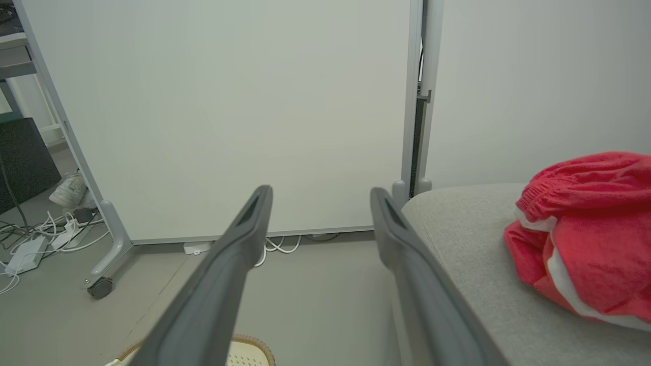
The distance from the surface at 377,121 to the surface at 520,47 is 15 inches.
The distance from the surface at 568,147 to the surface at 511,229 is 27 inches.
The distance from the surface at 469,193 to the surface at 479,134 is 14 inches.
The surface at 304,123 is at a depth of 27 inches.
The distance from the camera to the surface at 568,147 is 28 inches.
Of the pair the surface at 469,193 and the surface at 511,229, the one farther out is the surface at 469,193.
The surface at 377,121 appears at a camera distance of 27 inches.
